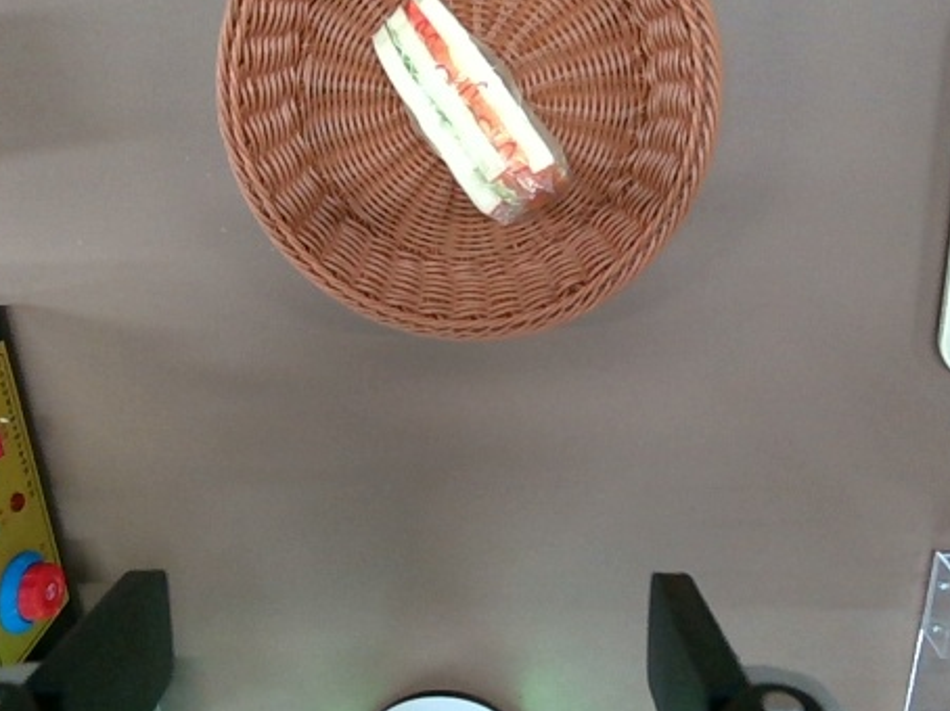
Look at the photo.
The planar move that aligns the end effector with the round reddish-brown wicker basket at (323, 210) is 9 cm left and 6 cm up.
The lateral offset of the sandwich from the gripper fingertips is 1 cm right.
Along the tool axis, the round reddish-brown wicker basket sits beyond the tool tip by 38 cm.
In the eye-in-hand camera, the up/down gap between the gripper's aim and the sandwich is 12 cm up.
To be level with the sandwich, the gripper must still advance 29 cm.
